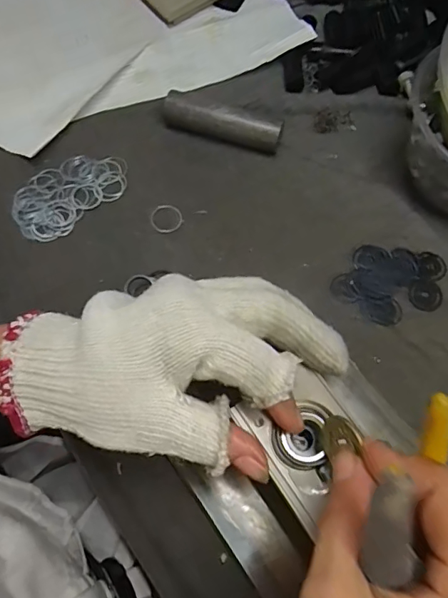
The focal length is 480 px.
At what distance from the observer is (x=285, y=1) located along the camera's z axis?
0.434 metres

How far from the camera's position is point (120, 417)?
0.214 meters

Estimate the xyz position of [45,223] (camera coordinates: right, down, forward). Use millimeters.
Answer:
(-131, -56, 350)

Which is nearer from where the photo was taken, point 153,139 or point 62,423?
point 62,423

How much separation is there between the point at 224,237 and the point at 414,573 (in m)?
0.243

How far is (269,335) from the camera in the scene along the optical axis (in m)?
0.231

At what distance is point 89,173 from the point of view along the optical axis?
0.367m

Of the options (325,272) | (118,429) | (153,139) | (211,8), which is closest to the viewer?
(118,429)

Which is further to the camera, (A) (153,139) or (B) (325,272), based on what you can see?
(A) (153,139)

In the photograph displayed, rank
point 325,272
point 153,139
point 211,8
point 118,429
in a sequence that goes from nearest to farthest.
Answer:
1. point 118,429
2. point 325,272
3. point 153,139
4. point 211,8

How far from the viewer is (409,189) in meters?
0.358

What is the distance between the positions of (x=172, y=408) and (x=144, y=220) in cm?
17.5

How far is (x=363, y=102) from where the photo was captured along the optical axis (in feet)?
1.279

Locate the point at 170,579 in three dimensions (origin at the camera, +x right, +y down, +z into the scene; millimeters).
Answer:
(-30, 157, 267)

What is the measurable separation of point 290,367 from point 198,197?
184 mm

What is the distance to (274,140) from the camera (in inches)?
14.38

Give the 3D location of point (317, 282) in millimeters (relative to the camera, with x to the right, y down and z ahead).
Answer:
(66, -11, 336)

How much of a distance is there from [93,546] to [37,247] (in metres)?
0.224

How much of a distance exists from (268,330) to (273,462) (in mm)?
62

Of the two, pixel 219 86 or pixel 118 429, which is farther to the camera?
pixel 219 86

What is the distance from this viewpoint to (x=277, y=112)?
15.32 inches

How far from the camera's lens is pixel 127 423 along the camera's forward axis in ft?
0.705

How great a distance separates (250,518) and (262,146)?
26.2cm
